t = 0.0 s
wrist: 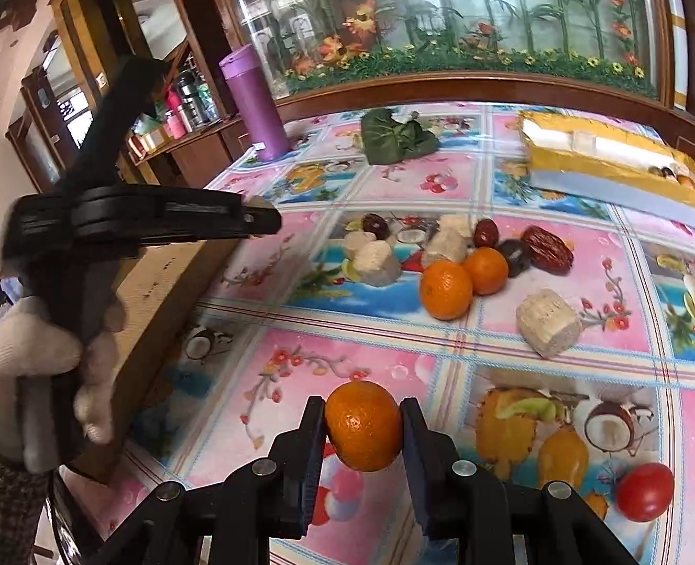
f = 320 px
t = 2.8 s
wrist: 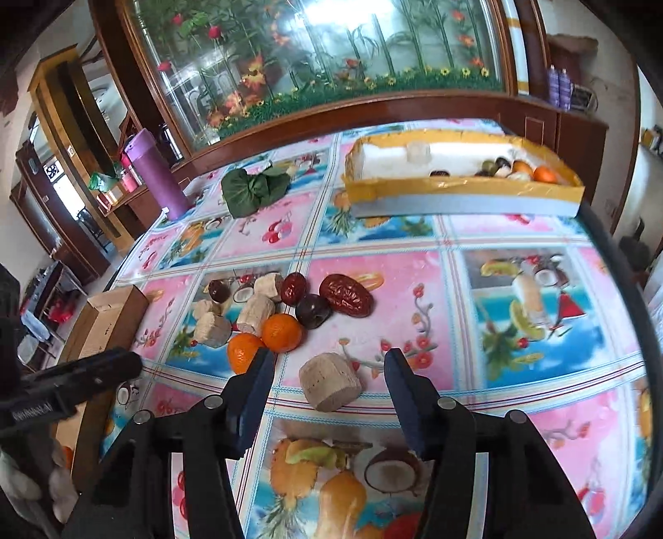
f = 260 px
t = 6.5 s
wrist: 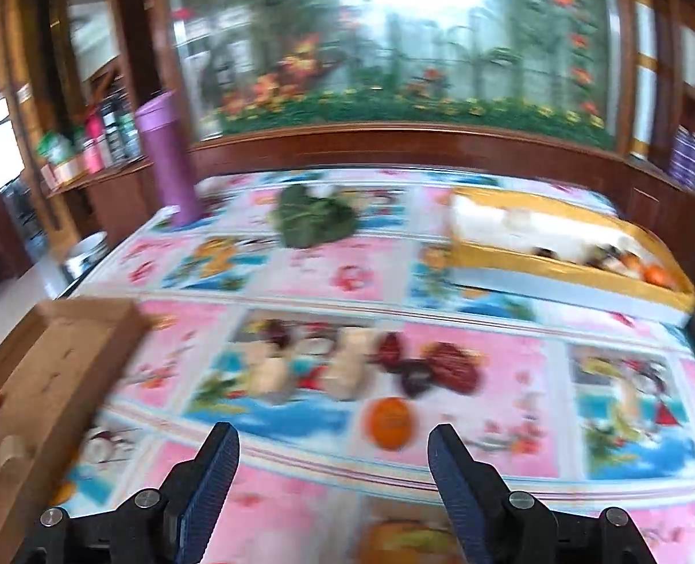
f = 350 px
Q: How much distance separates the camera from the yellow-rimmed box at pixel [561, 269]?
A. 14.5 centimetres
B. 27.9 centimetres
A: B
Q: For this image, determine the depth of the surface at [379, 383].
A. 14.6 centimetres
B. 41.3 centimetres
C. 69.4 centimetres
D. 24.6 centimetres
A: D
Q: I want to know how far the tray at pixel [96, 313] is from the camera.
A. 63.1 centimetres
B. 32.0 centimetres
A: B
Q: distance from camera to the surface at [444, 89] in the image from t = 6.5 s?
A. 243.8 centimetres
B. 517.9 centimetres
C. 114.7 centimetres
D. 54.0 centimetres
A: C
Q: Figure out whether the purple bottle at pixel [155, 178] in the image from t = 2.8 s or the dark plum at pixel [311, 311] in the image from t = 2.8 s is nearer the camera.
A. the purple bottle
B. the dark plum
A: B
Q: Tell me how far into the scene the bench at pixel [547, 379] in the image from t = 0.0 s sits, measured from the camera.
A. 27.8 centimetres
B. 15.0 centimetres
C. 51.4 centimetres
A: B
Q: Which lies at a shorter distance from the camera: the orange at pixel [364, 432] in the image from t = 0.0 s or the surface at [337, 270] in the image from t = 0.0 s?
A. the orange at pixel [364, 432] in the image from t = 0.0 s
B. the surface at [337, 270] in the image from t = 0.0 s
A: A
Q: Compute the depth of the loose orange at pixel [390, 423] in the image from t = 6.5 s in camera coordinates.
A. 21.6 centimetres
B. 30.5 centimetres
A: A
